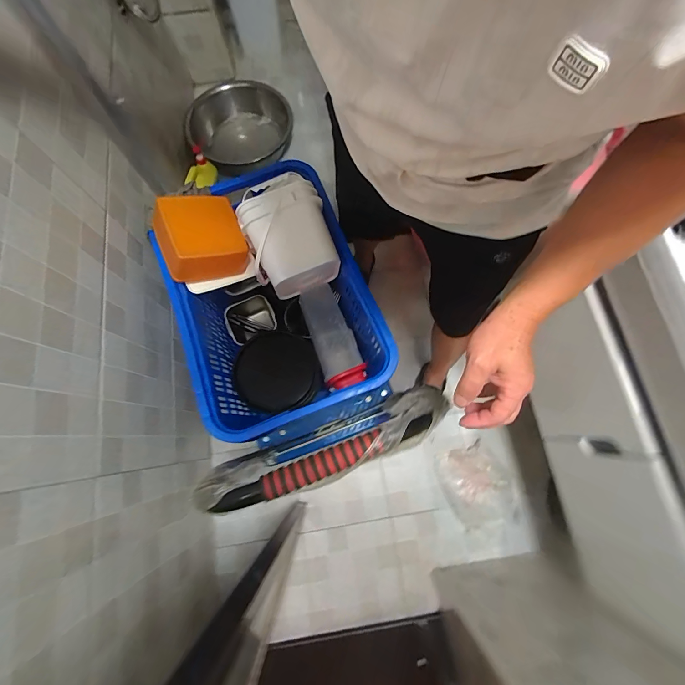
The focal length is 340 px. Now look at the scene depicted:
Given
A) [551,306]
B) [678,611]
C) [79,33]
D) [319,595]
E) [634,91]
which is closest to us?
[634,91]

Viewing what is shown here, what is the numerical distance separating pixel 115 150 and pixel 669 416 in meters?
1.311

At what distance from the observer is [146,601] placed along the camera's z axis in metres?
0.724

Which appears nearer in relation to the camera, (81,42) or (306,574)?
(81,42)

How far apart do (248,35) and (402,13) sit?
186.5 centimetres

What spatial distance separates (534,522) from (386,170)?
44.91 inches

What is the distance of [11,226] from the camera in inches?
21.24

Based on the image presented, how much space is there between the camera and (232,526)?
1071 millimetres

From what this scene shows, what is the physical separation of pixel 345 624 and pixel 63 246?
48.45 inches

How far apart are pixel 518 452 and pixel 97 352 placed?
1264mm

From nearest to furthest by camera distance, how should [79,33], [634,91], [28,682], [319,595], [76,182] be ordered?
[634,91], [28,682], [76,182], [79,33], [319,595]

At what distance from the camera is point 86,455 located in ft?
2.023

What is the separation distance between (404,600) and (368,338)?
2.744ft

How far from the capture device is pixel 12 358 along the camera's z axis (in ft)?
1.685

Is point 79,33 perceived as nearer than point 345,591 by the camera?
Yes

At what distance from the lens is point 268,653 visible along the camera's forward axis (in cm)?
101.8

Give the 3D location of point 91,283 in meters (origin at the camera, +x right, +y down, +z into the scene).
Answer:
(-0.530, -0.124, 0.707)

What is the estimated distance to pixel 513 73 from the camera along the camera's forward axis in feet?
0.656

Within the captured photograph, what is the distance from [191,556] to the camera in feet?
3.039

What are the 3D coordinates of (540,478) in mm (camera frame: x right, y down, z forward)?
(655, 450, 1108)

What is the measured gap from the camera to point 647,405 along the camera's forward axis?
0.562 meters

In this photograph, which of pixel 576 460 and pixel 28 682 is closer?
pixel 28 682

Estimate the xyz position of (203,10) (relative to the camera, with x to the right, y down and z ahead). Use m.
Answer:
(-0.570, -1.360, 1.371)
